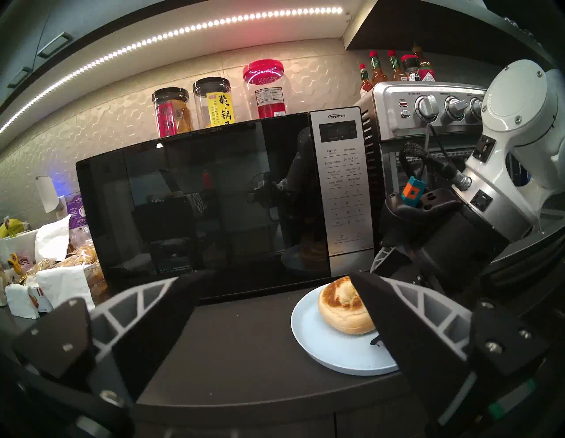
1. what depth is the spot at pixel [98, 287] at
[metres] Answer in a sentence.
It's about 0.367 meters away.
2. Checking: how far is the LED strip located at [171, 34] from my camera right now in metres? Answer in a sentence.
I'd estimate 0.497 meters.
3. Find the real distance, not the image one, between the spot at pixel [149, 225] and the LED strip located at [171, 34]. [metres] Answer in a sentence.
I get 0.550 meters.
